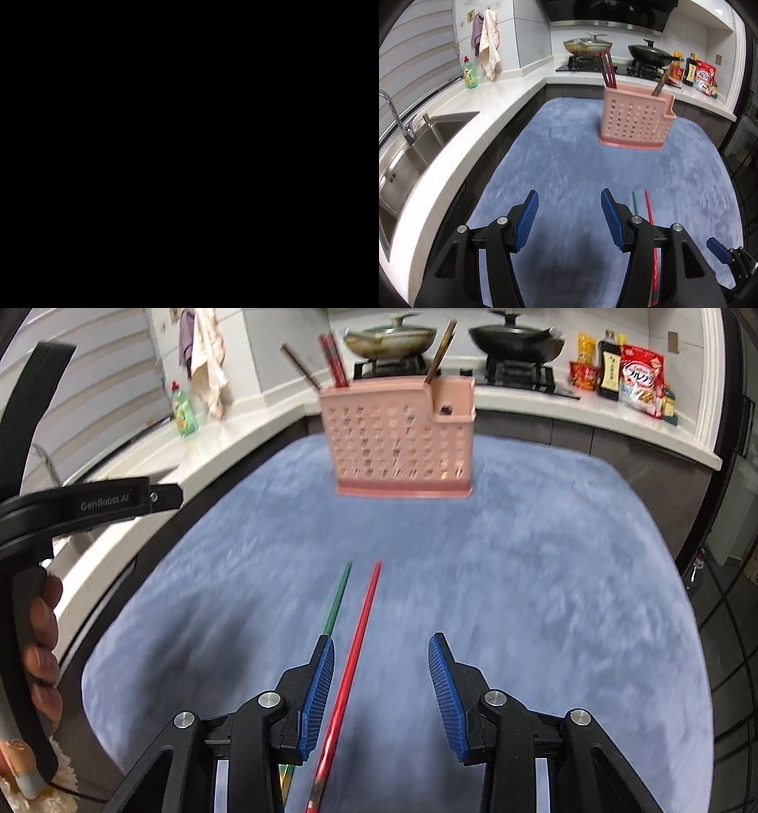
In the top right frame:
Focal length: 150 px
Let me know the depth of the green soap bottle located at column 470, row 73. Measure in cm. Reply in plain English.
Depth: 64.2 cm.
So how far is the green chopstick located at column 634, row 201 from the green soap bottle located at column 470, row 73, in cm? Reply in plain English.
Around 101.6 cm.
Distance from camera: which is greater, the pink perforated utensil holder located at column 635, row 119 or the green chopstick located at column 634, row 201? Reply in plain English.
The pink perforated utensil holder is further away.
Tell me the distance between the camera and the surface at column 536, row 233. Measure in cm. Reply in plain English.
Roughly 21.2 cm from the viewpoint.
